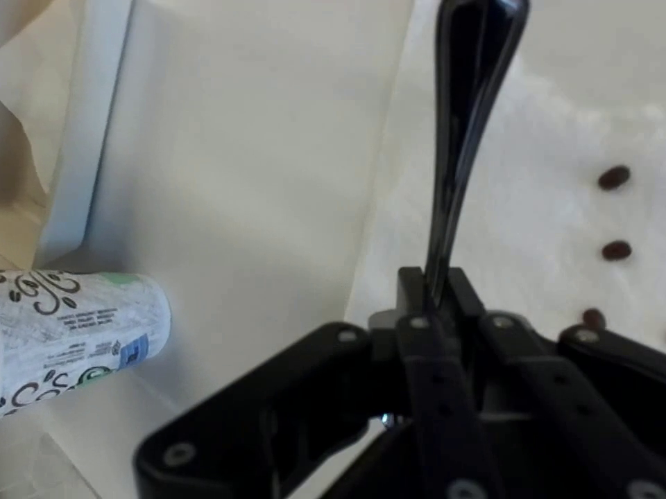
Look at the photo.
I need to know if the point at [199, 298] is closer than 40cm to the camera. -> yes
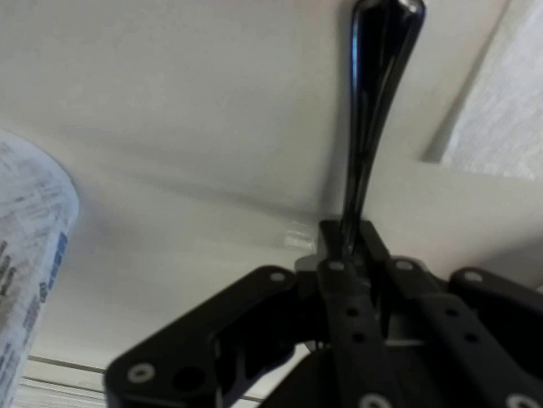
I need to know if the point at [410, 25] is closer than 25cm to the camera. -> yes
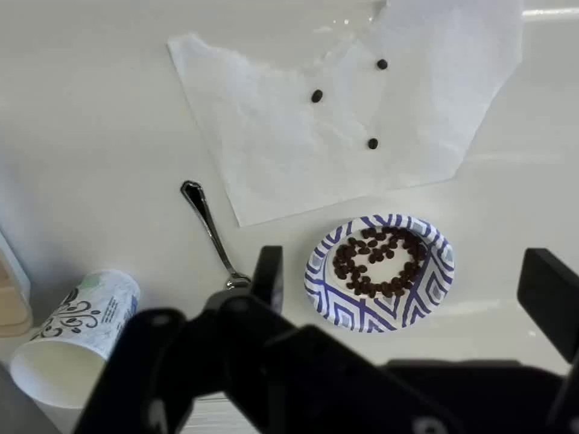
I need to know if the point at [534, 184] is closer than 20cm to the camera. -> no
